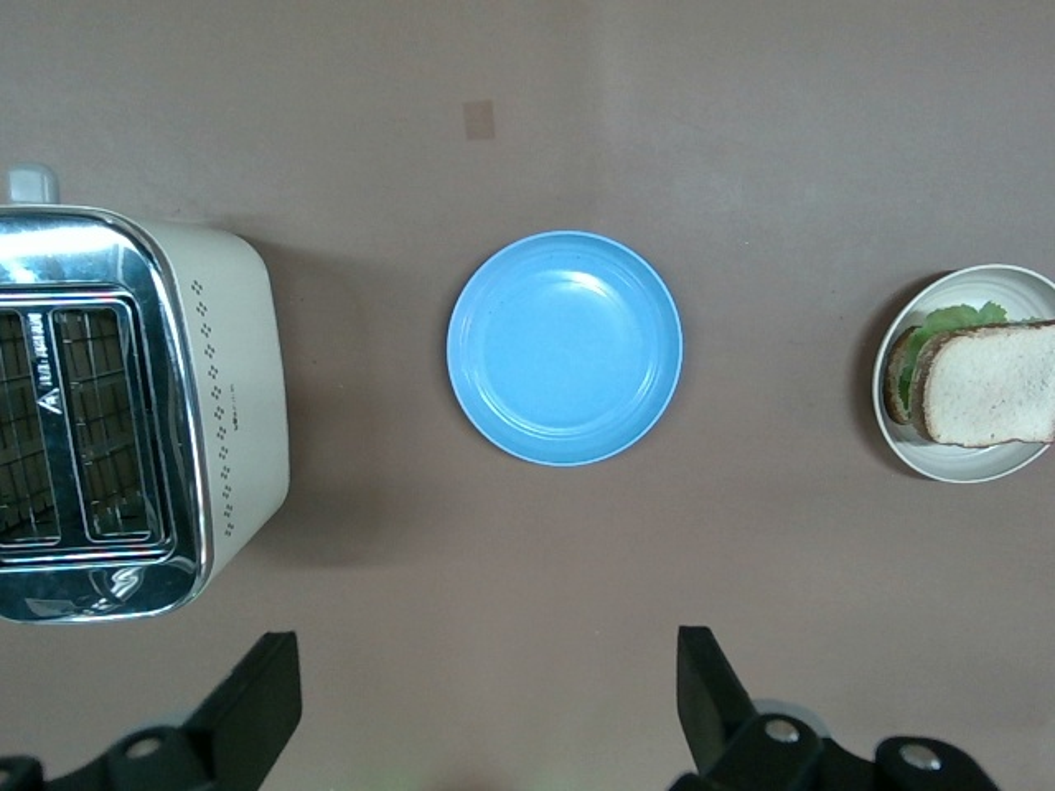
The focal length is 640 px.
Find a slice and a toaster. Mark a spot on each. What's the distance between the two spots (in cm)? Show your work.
Slice: pixel (983, 379), depth ≈ 52.5 cm
Toaster: pixel (144, 444), depth ≈ 37.7 cm
Difference across the image ≈ 60.6 cm
Depth difference = 52.5 − 37.7 = 14.8 cm
Distance = √(difference across the image² + depth difference²) = √(60.6² + 14.8²) = 62.4 cm
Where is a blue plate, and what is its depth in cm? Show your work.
Location: (566, 328)
Opposite edges: (447, 348), (681, 348)
Size in pixels = 681 − 447 = 234 px
Real size ≈ 19.8 cm
Distance from the camera = focal length × real size ÷ size in pixels = 640 × 19.8 ÷ 234 = 54.2 cm
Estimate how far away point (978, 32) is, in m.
0.531
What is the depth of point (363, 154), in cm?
51.8
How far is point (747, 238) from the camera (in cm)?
55.2
